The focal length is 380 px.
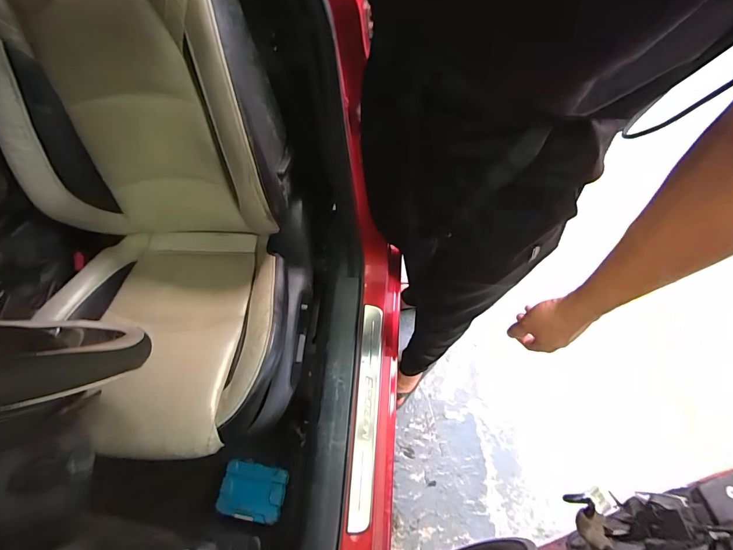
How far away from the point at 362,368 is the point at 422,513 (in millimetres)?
494

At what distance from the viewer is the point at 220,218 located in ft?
3.144

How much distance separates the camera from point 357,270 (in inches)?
37.30

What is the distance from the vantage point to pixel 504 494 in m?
1.058

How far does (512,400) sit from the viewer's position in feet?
3.842

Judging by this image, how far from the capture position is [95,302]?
0.819 metres

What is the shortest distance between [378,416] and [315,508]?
224 millimetres

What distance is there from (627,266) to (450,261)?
275 millimetres

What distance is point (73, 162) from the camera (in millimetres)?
738

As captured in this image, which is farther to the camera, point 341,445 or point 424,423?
point 424,423

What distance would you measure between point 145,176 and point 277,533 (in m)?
0.851

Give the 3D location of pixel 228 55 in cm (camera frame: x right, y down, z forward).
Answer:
(-21.2, -33.6, 57.1)

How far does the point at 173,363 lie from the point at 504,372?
0.941m

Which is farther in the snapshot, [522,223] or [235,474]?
[235,474]

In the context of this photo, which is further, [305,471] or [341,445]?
[305,471]

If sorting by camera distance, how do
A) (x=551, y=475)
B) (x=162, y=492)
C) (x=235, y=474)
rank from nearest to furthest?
(x=162, y=492) < (x=235, y=474) < (x=551, y=475)

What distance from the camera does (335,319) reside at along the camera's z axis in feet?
3.040

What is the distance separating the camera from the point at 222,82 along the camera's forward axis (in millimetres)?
585

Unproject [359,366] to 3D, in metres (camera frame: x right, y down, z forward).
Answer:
(-0.017, 0.216, 0.896)

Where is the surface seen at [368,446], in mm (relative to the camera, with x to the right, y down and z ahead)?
(4, 379, 839)

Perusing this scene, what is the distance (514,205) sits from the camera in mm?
446

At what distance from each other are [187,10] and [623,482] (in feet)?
4.759

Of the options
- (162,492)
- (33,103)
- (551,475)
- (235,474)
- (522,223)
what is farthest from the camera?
(551,475)
